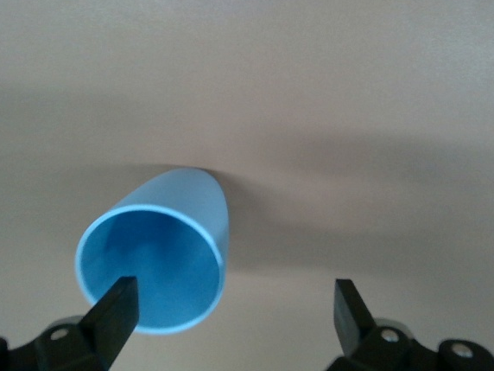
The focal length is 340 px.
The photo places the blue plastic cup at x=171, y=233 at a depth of 26.2 cm.
